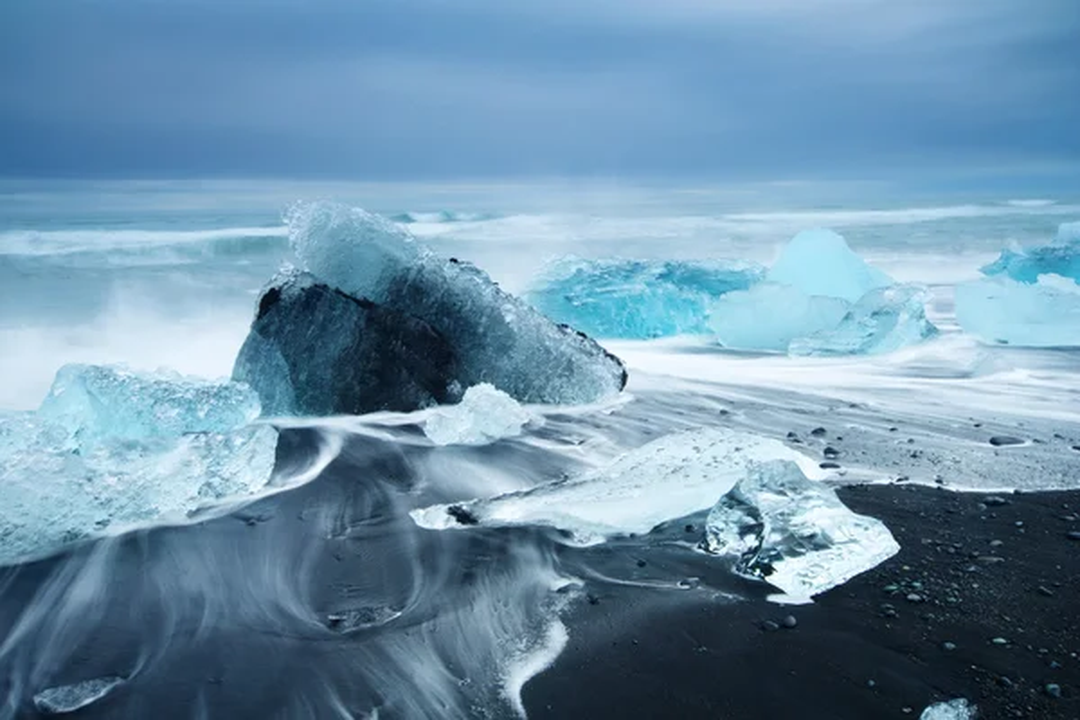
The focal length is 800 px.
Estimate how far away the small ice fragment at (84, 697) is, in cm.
184.7
